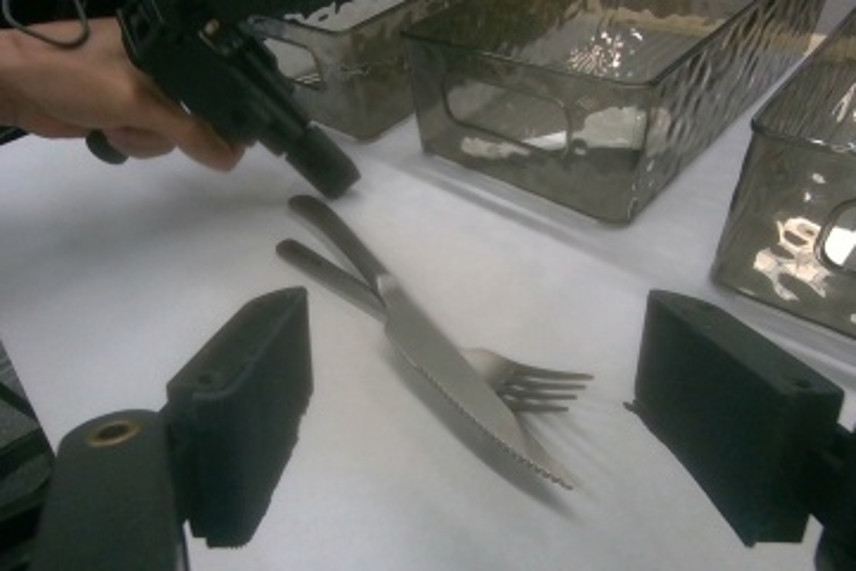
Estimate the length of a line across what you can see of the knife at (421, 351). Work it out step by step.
Physical span ≈ 2.0 cm
Edge pixels: (409, 363), (443, 333)
Span in the image = √((443 - 409)² + (363 - 333)²) = 45 px
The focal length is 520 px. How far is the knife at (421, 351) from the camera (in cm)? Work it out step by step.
Depth = focal length · physical span / span in the image = 520 · 2.0 / 45 = 23.1 cm
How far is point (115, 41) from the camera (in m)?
0.257
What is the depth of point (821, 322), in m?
0.203
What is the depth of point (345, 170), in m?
0.307
